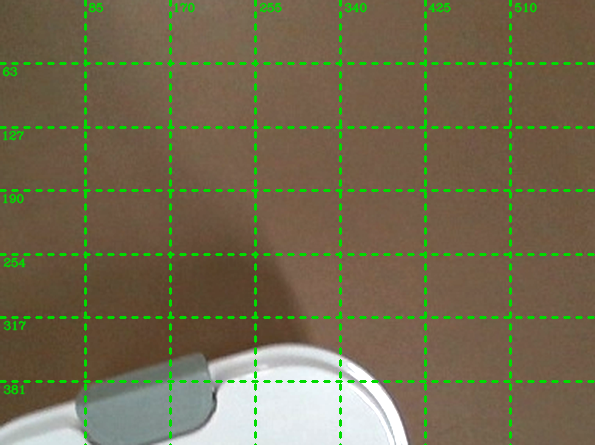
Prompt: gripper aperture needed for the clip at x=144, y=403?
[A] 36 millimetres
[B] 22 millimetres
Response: [A] 36 millimetres

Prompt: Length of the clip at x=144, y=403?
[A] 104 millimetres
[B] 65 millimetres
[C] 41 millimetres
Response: [B] 65 millimetres

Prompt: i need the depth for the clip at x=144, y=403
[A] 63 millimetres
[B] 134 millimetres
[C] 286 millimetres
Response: [C] 286 millimetres

